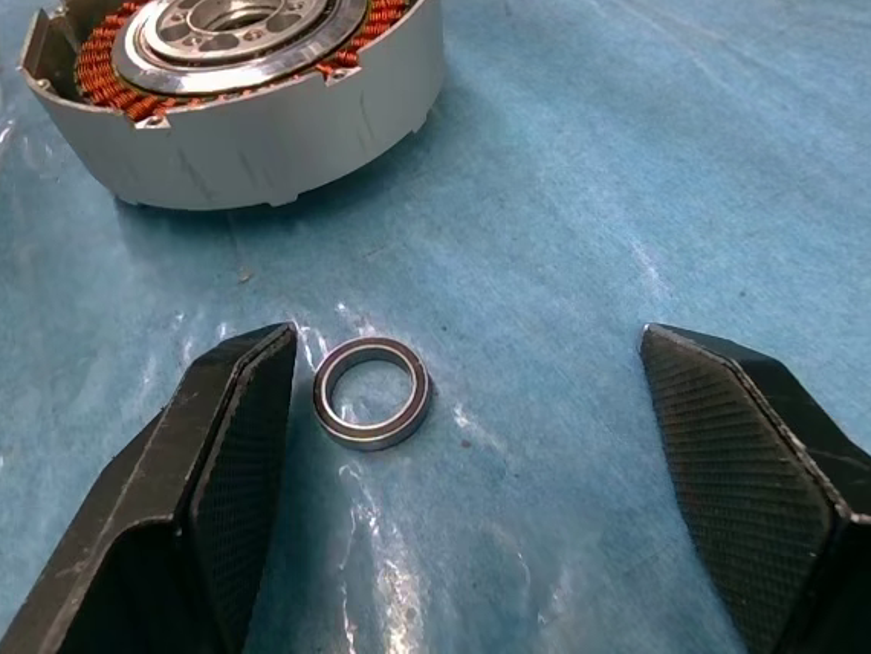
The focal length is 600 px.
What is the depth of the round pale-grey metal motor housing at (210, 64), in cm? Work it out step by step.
Physical span ≈ 8.9 cm
Edges: (27, 76), (442, 50)
Span in the image = √((442 - 27)² + (76 - 50)²) = 416 px
Depth = focal length · physical span / span in the image = 600 · 8.9 / 416 = 12.8 cm
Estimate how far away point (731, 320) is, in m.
0.108
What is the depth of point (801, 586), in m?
0.061
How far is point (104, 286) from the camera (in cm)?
12.8
